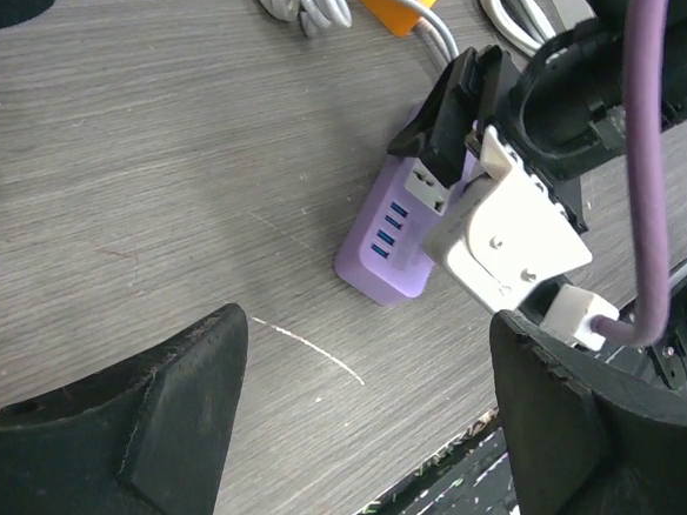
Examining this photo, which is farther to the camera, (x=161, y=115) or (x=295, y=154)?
(x=295, y=154)

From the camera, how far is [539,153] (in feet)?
0.739

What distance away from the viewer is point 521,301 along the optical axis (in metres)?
0.193

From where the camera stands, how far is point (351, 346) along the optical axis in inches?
12.24

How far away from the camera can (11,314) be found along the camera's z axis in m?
0.238

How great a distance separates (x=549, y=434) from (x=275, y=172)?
24.9 centimetres

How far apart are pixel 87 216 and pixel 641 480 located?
26.4 cm

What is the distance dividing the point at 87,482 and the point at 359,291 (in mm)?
257

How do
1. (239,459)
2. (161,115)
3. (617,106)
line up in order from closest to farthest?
(617,106) → (239,459) → (161,115)

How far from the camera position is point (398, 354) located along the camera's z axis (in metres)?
0.325

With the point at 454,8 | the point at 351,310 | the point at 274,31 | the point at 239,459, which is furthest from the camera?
the point at 454,8

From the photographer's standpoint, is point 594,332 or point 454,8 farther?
point 454,8

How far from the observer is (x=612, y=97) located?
8.03 inches

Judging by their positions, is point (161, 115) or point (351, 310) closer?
point (161, 115)

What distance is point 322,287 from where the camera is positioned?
31.1cm

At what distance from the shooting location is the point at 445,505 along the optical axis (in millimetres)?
315

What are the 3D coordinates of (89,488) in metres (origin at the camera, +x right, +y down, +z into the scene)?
(-0.034, 0.031, 0.070)

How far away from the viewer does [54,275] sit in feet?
0.818

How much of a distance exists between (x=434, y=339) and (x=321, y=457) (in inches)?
4.23

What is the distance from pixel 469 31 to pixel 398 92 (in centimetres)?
11.1

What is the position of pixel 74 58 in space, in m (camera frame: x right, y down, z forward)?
(-0.142, -0.106, 0.275)

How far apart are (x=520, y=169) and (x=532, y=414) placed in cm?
12.4

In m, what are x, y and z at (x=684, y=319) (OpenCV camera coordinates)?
(0.325, 0.059, 0.463)
